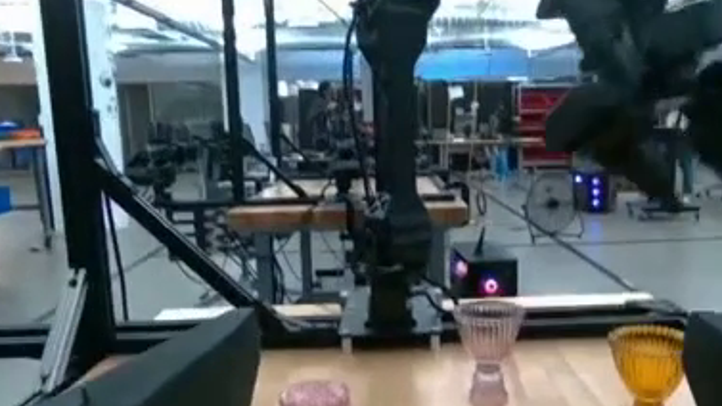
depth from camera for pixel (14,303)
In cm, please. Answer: About 361.6 centimetres from the camera.
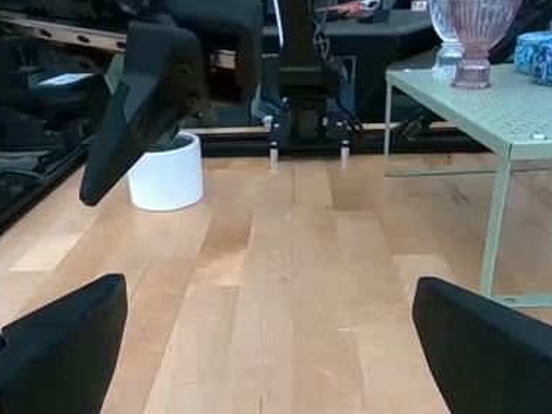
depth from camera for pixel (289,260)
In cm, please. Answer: About 46.7 centimetres from the camera.
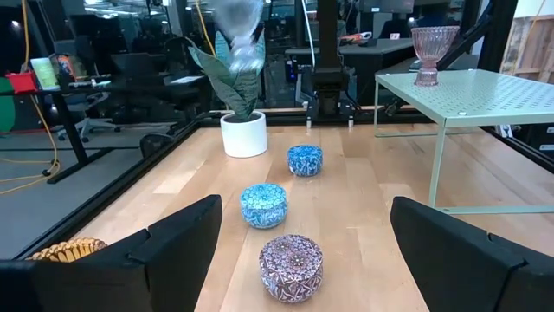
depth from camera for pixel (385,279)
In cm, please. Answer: About 28.9 centimetres from the camera.
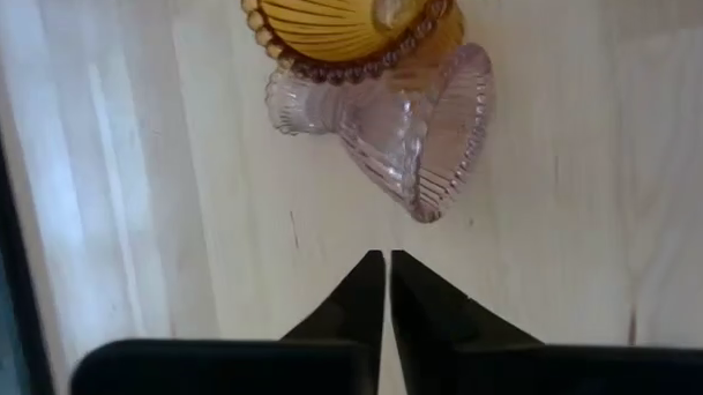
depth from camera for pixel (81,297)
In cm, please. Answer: About 32.3 centimetres from the camera.
